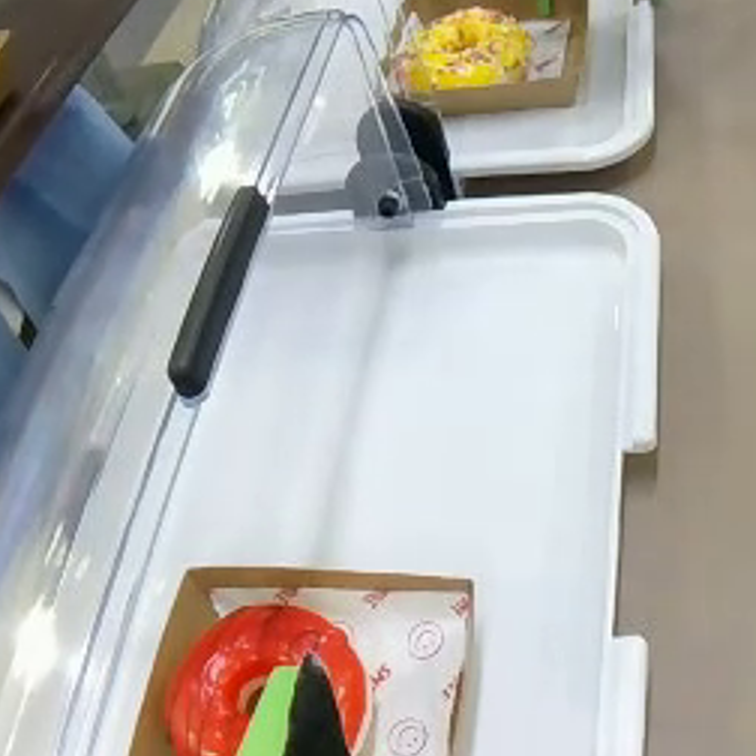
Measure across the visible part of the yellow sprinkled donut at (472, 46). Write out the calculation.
True size: about 9.3 cm
Edges: (404, 55), (529, 42)
Size in the image = sqrt((529 - 404)^2 + (55 - 42)^2) = 126 px
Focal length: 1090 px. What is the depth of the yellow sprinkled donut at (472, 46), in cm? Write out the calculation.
Depth = focal length * true size / size in the image = 1090 * 9.3 / 126 = 80.5 cm
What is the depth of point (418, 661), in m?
0.46
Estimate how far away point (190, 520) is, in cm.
51.3
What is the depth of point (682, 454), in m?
0.54
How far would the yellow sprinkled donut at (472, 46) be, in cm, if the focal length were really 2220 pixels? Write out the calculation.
Depth = focal length * true size / size in the image = 2220 * 9.3 / 126 = 163.9 cm
